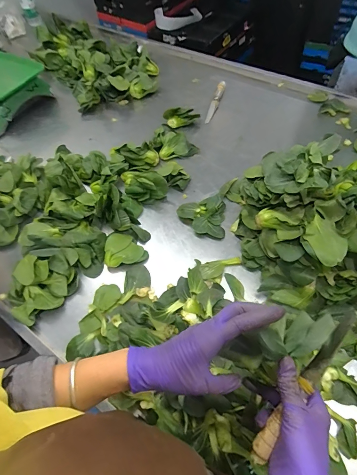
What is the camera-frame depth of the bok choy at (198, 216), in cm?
72.7
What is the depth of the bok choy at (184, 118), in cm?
94.0
